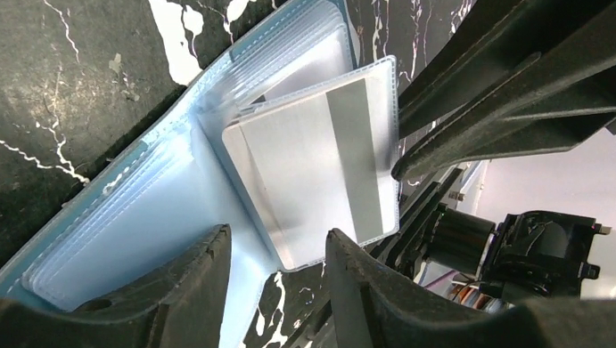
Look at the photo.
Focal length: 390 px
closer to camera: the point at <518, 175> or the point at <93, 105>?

the point at <93, 105>

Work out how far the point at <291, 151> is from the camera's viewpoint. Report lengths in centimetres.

about 13.0 cm

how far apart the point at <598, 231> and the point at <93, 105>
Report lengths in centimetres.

about 40.5 cm

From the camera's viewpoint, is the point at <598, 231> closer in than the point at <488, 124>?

nope

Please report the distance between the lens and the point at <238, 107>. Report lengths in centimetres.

about 11.9 cm

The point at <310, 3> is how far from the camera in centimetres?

about 15.2 cm

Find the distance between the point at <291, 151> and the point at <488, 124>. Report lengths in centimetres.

about 6.5 cm

